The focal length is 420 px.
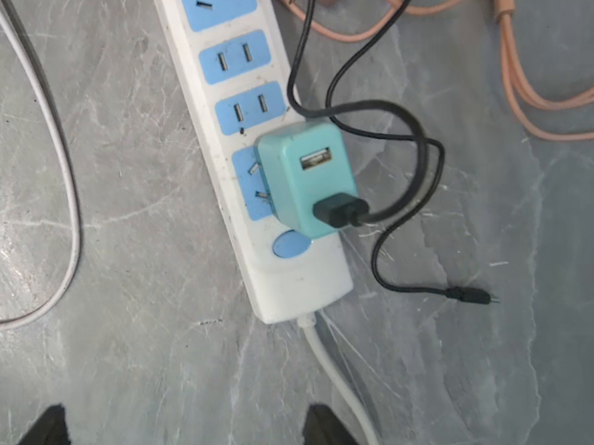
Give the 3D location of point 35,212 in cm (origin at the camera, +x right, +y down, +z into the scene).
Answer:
(-13.9, -0.4, 19.9)

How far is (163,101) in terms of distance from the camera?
0.702 ft

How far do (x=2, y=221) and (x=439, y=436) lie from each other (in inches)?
11.41

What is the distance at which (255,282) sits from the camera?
0.713ft

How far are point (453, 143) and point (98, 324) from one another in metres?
0.229

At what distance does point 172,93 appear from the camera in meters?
0.215

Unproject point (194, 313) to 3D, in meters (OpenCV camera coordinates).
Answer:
(-0.060, 0.048, 0.238)

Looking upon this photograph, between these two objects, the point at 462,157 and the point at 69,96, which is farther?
the point at 462,157

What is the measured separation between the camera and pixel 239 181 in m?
0.206

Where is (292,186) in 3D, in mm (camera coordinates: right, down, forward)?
(-3, -13, 168)

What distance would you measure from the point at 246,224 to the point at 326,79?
93 mm

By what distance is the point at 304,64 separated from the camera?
0.783 feet

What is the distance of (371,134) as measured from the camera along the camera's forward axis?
0.790 ft

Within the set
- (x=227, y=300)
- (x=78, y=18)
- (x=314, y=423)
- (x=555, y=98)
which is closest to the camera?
(x=314, y=423)

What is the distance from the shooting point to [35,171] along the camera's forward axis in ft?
0.643

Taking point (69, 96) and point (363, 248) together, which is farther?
point (363, 248)

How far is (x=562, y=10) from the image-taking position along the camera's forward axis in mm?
287

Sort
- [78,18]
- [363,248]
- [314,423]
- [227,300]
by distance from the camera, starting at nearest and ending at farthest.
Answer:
[314,423] < [78,18] < [227,300] < [363,248]

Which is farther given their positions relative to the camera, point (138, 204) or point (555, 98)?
point (555, 98)

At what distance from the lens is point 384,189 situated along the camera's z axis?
0.873 ft

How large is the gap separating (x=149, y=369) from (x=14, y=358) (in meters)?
0.076

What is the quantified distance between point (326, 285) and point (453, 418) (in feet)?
0.451

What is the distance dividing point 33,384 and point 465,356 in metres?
0.260
